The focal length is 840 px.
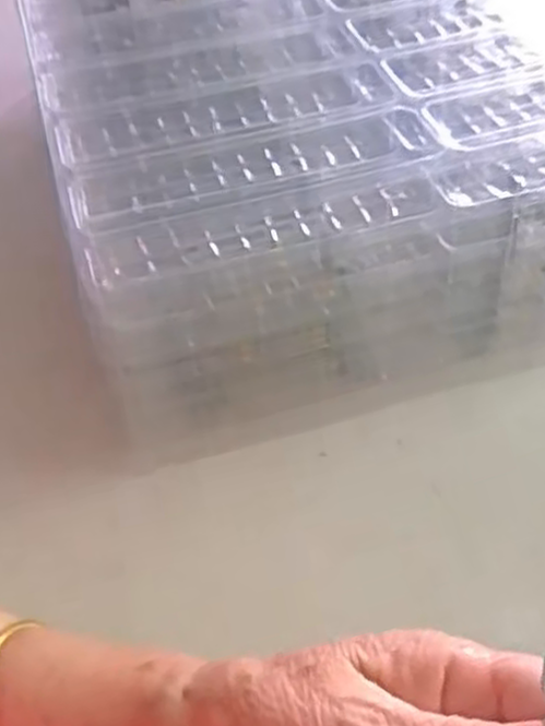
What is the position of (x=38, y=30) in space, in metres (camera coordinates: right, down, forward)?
(-0.138, -0.198, 0.505)

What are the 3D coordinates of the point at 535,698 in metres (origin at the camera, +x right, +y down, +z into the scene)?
(0.073, 0.093, 0.232)

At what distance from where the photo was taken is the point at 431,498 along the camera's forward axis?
40.9 centimetres

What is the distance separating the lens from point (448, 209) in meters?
0.385

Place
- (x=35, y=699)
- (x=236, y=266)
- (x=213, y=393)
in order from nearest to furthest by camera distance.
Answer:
(x=35, y=699)
(x=236, y=266)
(x=213, y=393)

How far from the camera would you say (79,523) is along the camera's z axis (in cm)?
41.0

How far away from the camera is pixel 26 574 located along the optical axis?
1.281 ft

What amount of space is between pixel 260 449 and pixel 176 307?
10.0cm

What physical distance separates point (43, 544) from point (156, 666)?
13.3cm

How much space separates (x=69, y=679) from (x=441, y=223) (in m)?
0.246

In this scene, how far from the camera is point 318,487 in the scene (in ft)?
1.379

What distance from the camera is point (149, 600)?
388 millimetres

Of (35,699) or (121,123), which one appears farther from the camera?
(121,123)

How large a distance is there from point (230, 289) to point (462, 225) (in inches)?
4.40

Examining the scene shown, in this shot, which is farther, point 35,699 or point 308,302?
point 308,302

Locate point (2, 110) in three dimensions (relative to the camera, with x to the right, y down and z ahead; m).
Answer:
(-0.232, -0.218, 0.734)

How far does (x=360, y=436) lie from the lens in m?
0.447

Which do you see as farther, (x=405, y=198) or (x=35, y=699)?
(x=405, y=198)

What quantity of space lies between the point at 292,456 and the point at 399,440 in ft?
0.186

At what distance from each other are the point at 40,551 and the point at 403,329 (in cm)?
20.2

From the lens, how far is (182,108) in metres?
0.471

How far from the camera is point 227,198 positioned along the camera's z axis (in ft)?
1.370

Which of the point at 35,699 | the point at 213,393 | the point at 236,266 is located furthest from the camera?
the point at 213,393
